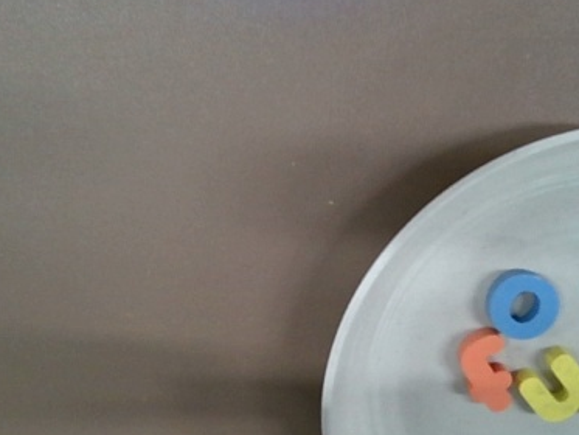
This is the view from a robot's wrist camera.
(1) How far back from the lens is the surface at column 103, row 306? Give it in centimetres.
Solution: 22.5 cm
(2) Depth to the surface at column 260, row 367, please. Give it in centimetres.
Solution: 22.6 cm
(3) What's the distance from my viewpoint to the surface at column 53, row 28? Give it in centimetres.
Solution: 20.6 cm
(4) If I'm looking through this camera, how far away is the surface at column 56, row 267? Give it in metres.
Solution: 0.223 m
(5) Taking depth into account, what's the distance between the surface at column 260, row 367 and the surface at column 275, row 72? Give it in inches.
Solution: 4.2 in
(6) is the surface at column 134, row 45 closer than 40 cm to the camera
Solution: yes
